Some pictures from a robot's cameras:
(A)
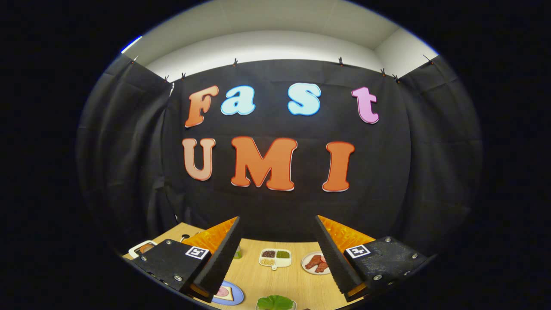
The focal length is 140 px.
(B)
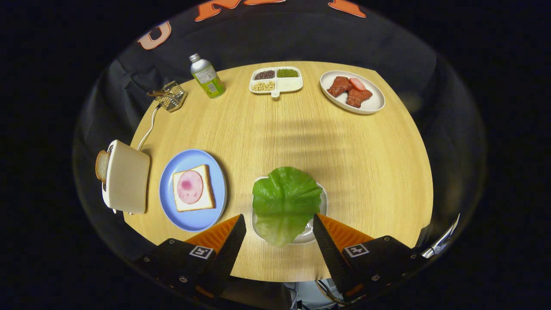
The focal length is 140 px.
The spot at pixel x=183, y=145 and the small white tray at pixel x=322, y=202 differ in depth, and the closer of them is the small white tray at pixel x=322, y=202.
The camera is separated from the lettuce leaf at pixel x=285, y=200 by 24.0 centimeters.
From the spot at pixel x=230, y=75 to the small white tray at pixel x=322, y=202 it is 57.6 centimeters.
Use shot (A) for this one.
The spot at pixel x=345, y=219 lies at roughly 68.8 centimeters from the camera.
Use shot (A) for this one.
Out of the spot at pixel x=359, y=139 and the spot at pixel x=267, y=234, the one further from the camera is the spot at pixel x=267, y=234.
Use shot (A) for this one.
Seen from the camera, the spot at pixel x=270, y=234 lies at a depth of 76.5 centimeters.
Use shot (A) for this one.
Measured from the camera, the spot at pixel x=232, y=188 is 77.7 centimeters away.
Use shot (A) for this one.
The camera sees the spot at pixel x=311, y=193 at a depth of 70.1 centimeters.
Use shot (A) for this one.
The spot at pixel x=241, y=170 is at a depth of 74.5 centimeters.
